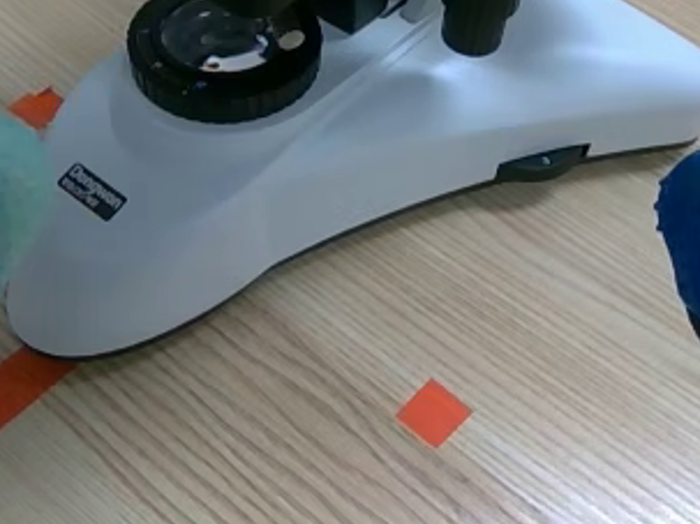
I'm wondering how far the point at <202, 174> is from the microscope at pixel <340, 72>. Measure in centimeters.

6.2 centimeters

